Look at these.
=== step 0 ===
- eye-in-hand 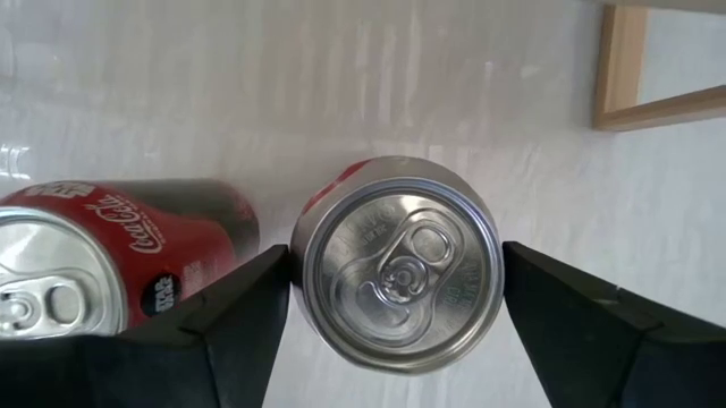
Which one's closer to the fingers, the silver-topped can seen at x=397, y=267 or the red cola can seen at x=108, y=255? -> That would be the silver-topped can.
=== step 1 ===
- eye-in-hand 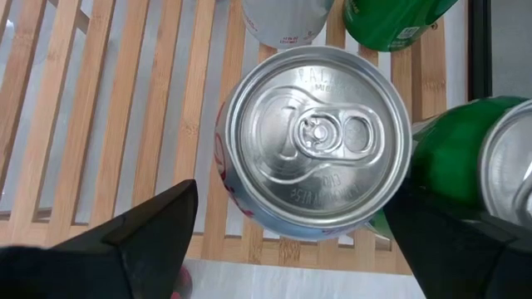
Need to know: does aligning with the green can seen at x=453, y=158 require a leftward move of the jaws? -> nope
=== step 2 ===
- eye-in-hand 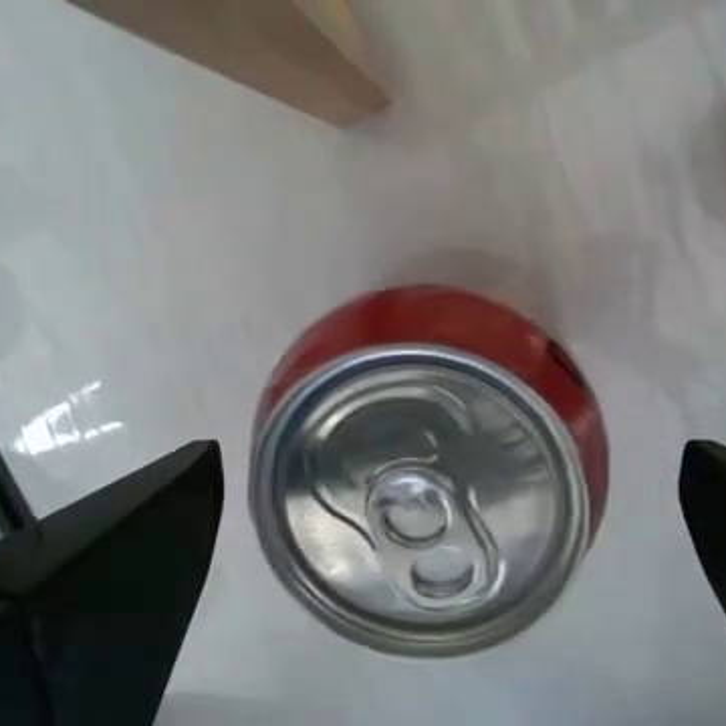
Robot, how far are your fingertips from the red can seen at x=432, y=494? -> The gap is 16 mm.
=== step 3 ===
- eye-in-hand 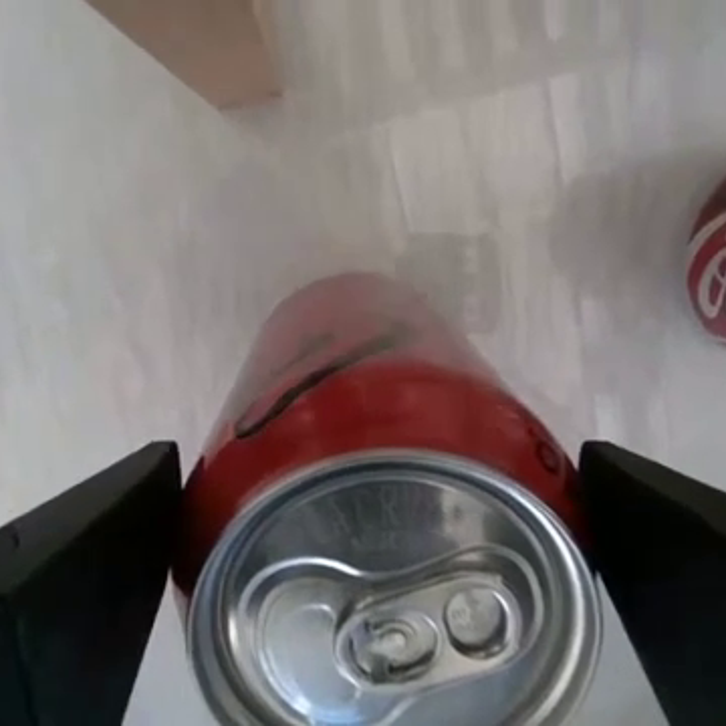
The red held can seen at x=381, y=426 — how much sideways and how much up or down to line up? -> Slide 3 mm left and 17 mm up.
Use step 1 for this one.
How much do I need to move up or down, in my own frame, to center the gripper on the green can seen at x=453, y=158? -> Target offset 20 mm up.
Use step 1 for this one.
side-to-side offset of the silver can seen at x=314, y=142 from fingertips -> Approximately 5 mm right.
